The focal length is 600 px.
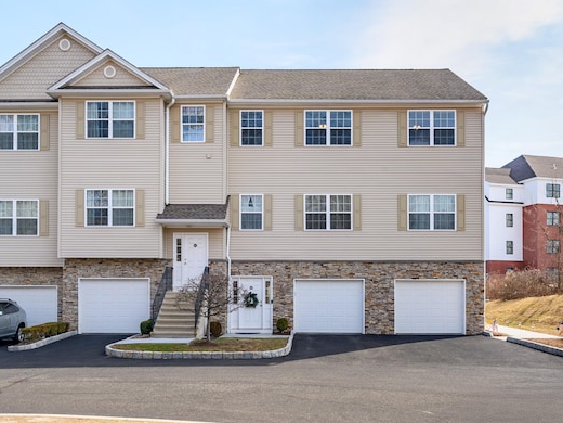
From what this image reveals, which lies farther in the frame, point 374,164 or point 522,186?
point 522,186

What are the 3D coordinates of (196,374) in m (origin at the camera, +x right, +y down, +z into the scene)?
(-1.88, 3.60, 13.27)

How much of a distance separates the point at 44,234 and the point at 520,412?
17.4 metres

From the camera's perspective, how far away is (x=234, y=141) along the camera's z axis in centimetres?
2217

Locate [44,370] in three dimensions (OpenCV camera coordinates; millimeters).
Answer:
(-5477, 3671, 13867)

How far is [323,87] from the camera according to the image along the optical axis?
23301mm

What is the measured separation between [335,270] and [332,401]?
11175 millimetres

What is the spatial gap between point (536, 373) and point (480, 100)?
10819 mm

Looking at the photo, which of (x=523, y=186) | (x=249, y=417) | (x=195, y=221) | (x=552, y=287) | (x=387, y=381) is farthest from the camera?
(x=523, y=186)

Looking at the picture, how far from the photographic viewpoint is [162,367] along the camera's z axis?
14309mm

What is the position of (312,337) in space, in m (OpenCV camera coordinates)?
(1.06, 4.33, 20.67)

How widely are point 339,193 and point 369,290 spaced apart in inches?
144

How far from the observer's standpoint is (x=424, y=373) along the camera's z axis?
13993 millimetres

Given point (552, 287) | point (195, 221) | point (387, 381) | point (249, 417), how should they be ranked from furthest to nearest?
point (552, 287)
point (195, 221)
point (387, 381)
point (249, 417)

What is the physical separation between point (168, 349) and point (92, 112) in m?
9.33

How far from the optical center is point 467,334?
21515mm

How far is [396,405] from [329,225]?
38.6ft

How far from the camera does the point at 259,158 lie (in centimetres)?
2220

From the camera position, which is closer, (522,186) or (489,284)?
(489,284)

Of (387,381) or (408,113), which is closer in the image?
(387,381)

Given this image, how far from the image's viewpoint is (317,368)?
47.6 ft

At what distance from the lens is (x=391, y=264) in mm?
21855

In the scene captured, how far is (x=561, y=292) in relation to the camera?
31432mm
